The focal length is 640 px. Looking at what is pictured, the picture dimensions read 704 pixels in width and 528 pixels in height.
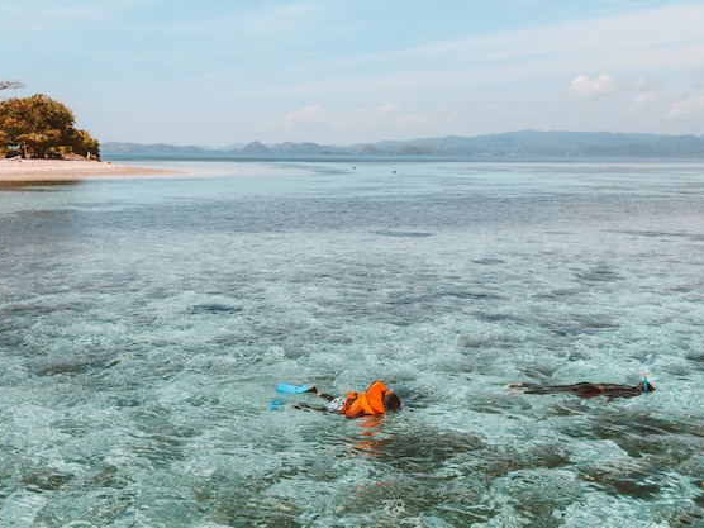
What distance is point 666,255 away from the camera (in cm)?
3185

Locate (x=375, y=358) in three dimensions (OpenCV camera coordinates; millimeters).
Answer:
(609, 2469, 16521)

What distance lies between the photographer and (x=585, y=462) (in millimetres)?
11054

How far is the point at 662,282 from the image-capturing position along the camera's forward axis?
2513 cm

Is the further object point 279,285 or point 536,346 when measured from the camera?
point 279,285

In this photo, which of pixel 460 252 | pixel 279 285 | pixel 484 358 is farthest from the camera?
pixel 460 252

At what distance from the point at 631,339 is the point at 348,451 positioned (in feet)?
34.0

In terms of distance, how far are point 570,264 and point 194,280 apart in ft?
55.7

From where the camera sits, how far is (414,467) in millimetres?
10837

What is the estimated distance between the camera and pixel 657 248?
33897 millimetres

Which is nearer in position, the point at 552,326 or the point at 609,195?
the point at 552,326

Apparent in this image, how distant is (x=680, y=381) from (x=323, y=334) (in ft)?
30.8

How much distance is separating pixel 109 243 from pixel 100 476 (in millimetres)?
26603

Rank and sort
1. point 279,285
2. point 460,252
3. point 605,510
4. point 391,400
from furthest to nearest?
point 460,252 > point 279,285 > point 391,400 > point 605,510

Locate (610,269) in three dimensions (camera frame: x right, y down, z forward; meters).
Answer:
(11.64, 0.23, 28.32)

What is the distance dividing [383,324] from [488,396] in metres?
5.96

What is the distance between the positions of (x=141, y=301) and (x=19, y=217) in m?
30.1

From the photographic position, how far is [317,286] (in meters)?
24.8

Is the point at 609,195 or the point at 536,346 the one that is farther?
the point at 609,195

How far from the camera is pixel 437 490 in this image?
10.1 m

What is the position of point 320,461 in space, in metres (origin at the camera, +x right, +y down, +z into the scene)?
(-0.54, 3.45, 11.12)

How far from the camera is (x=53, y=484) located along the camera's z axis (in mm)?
10415

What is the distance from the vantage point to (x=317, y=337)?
18342 mm
